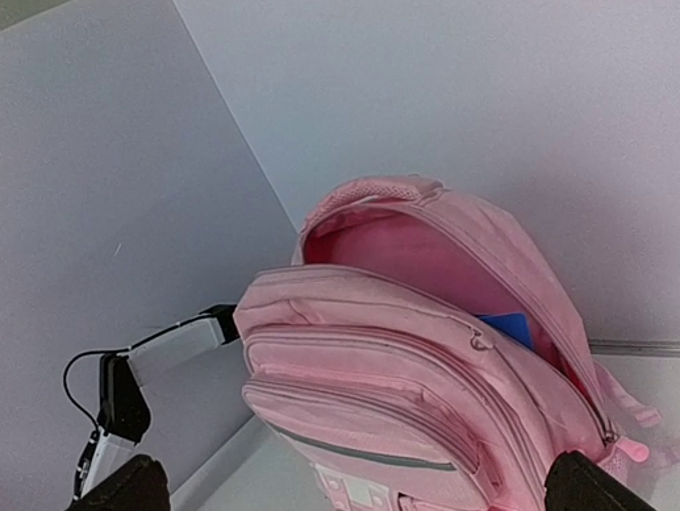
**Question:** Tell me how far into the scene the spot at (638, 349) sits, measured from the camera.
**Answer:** 58.1 cm

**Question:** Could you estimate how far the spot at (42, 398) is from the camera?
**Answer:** 69.3 cm

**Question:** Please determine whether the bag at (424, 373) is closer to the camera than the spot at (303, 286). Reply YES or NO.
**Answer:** YES

